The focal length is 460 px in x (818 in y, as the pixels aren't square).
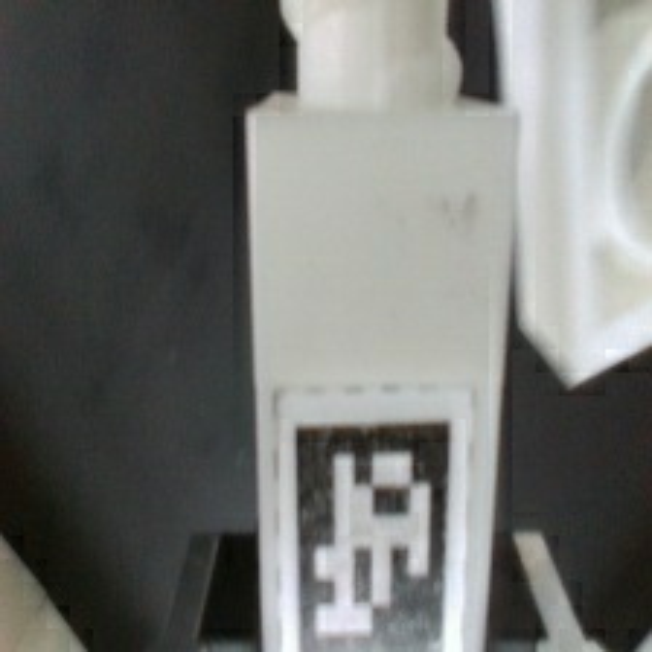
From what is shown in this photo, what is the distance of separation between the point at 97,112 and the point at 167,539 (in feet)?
0.247

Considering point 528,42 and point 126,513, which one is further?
point 126,513

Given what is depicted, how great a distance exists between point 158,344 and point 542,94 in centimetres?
11.1

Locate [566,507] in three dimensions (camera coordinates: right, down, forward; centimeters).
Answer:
(7.6, 3.4, 15.0)

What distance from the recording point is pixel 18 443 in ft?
0.457

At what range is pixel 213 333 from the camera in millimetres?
136

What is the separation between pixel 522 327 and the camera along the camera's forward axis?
139mm

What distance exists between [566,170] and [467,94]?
0.097ft

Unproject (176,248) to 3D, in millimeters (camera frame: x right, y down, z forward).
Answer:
(-44, -12, 131)

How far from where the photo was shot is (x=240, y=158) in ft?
0.417

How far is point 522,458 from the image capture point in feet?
0.479

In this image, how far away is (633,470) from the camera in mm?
148

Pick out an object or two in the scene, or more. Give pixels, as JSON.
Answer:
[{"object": "white tabletop panel", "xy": [592, 205]}, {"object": "leg", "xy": [365, 263]}]

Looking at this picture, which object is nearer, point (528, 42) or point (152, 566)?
point (528, 42)

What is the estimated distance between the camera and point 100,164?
12.6 centimetres

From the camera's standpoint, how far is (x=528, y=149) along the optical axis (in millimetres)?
125
